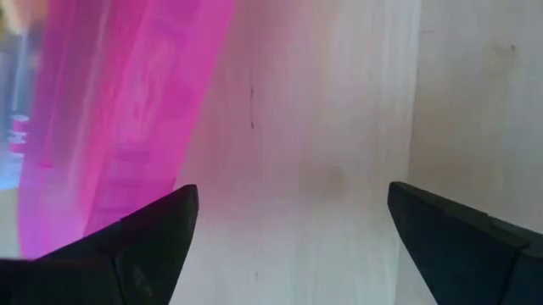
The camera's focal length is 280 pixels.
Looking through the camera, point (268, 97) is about 13.4 cm away.
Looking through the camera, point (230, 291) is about 15.0 cm away.
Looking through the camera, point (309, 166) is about 13.0 cm away.
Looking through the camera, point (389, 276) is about 12.2 cm away.
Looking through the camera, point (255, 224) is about 14.3 cm away.
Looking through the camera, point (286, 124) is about 13.2 cm away.
